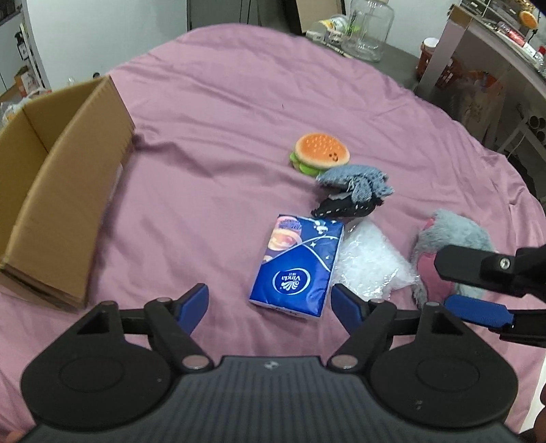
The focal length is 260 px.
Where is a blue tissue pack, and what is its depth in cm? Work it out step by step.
Location: (296, 264)
Endpoints: (264, 254), (332, 272)
Size in the image = √((332 − 264)² + (272 − 254)²) = 70 px
Real size ≈ 4.8 cm
Distance = focal length × real size / size in the image = 260 × 4.8 / 70 = 17.8 cm
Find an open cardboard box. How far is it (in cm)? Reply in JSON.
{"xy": [57, 191], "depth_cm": 12.8}
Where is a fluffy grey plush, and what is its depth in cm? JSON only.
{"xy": [454, 235], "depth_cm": 16.5}
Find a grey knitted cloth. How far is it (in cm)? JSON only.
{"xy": [355, 179], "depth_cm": 18.6}
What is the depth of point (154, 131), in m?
0.257
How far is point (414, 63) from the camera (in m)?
0.585
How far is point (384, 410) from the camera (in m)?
0.041
